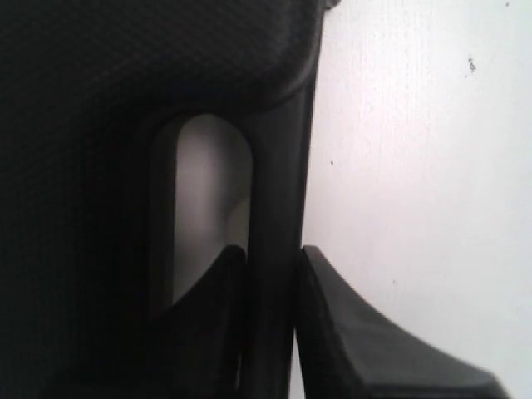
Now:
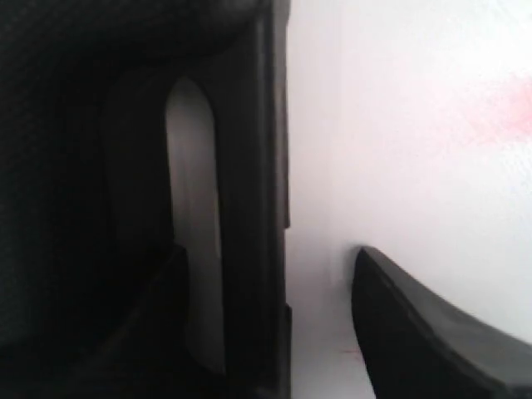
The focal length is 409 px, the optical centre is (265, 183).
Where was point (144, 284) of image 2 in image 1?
on the gripper
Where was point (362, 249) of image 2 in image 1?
on the gripper
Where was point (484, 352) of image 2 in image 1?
on the gripper
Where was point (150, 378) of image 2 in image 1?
on the gripper
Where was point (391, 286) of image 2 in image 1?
on the gripper
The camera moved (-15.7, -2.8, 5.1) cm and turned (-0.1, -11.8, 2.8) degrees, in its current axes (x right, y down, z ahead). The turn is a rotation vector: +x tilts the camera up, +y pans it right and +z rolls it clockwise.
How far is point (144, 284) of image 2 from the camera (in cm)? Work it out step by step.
Same point in image 1: it moves with the camera, so can't triangulate
Depth by eye ≈ 9.0 cm
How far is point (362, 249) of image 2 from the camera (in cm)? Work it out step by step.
Same point in image 1: it moves with the camera, so can't triangulate
Depth by eye ≈ 11.5 cm
